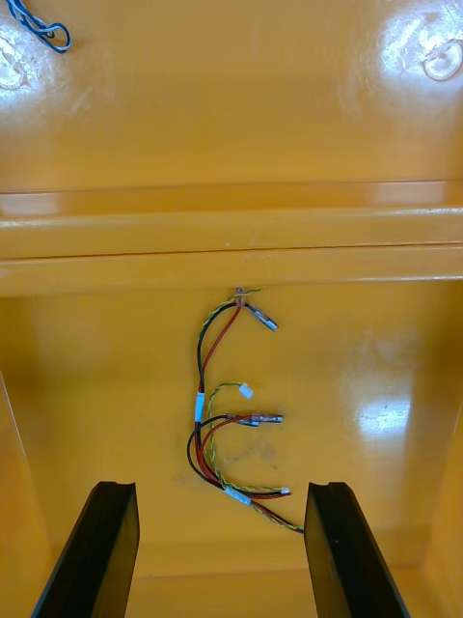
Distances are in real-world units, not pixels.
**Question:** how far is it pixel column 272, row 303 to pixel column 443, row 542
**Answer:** about 23.8 centimeters

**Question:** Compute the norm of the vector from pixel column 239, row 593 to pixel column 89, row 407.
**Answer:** about 19.9 centimeters

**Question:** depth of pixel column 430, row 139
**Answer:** about 19.3 centimeters

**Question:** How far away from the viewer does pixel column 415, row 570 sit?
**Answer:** about 30.8 centimeters

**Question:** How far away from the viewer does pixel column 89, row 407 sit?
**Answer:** about 24.4 centimeters

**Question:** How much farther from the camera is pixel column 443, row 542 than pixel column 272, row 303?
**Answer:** about 6.5 centimeters

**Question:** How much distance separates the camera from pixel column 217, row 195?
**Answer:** about 19.2 centimeters

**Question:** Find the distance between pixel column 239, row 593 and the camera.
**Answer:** about 30.0 centimeters

